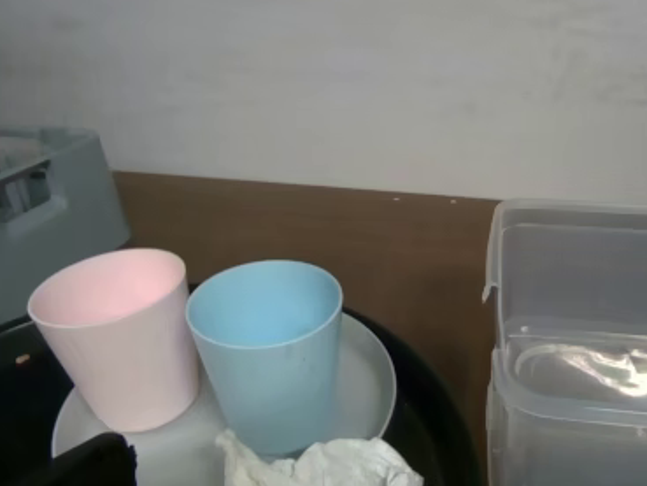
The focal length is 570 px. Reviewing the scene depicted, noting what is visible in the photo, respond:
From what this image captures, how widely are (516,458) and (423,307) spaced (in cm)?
22.2

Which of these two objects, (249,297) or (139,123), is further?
(139,123)

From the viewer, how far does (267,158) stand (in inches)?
26.58

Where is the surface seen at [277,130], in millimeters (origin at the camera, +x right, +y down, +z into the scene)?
(-48, -125, 654)

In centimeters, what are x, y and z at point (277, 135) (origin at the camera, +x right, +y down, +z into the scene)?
(-4.8, -12.0, 65.8)

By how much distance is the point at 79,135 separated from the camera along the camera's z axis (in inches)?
21.29

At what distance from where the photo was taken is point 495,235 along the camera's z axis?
0.302 meters

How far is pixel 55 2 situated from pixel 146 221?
10.75 inches

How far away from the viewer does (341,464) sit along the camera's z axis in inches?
10.43

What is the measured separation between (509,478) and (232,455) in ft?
0.409

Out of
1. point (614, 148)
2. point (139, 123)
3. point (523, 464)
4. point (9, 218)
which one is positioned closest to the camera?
point (523, 464)

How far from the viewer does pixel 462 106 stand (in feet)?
1.881

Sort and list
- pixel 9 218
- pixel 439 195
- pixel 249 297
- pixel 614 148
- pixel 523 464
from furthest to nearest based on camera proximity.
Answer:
pixel 439 195 → pixel 614 148 → pixel 9 218 → pixel 249 297 → pixel 523 464

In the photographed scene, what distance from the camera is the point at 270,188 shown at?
67.1 centimetres

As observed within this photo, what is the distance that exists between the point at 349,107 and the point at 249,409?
0.406 meters

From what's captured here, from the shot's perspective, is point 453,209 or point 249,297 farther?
point 453,209

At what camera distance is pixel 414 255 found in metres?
0.512

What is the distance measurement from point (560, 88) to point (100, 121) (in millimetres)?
530

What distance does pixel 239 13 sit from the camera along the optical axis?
0.609 m

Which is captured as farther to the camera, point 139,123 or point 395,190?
point 139,123

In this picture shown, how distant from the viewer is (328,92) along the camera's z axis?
0.614m

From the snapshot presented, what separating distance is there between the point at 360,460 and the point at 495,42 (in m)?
0.427

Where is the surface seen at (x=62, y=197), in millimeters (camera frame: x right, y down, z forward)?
(-211, -37, 501)
